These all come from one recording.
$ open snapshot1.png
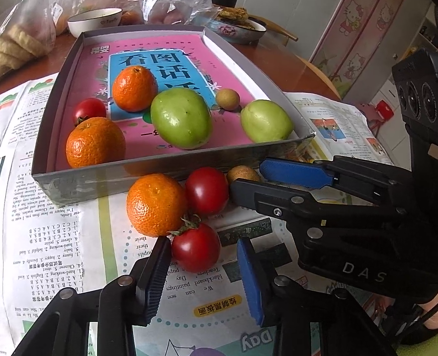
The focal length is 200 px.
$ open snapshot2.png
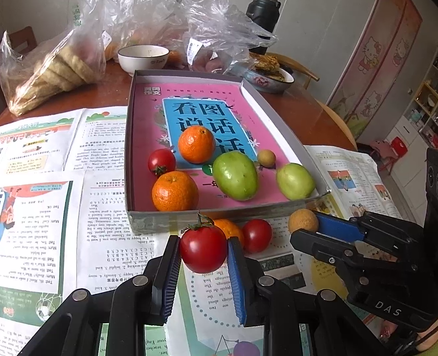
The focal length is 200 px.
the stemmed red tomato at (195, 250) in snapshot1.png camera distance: 105 millimetres
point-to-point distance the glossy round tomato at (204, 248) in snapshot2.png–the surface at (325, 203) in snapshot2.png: 233 millimetres
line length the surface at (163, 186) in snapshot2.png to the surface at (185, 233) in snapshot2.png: 62 millimetres
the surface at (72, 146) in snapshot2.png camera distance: 220 millimetres
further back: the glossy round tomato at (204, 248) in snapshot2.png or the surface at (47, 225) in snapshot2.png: The surface at (47, 225) in snapshot2.png
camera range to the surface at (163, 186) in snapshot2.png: 162 millimetres
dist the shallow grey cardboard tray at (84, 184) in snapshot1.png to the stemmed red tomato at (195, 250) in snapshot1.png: 80 millimetres
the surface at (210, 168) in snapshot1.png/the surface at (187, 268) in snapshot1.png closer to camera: The surface at (187, 268) in snapshot1.png
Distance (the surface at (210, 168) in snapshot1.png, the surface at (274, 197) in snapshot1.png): 48 millimetres
